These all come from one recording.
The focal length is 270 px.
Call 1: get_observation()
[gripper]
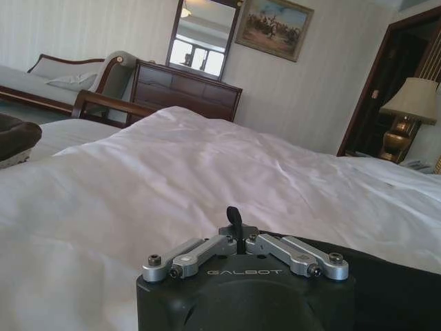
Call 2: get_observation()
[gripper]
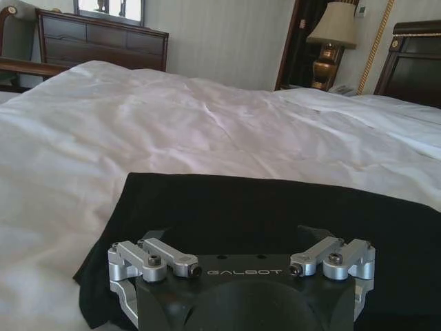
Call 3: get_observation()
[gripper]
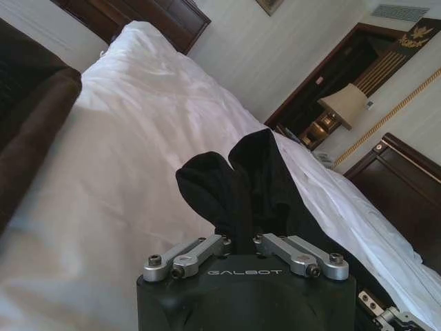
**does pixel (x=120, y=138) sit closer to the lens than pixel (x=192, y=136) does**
Yes

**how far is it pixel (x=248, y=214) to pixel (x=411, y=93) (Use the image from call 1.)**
2.40 m

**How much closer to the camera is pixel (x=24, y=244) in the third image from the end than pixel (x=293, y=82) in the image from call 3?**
3.55 m

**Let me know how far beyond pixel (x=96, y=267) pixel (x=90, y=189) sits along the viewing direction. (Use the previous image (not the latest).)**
0.11 m

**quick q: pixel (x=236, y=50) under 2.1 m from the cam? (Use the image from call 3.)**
No

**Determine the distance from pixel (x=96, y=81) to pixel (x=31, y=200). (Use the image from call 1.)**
2.70 m

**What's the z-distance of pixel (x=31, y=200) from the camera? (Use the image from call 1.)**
0.24 m

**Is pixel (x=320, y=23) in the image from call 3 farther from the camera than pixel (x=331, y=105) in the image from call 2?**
Yes

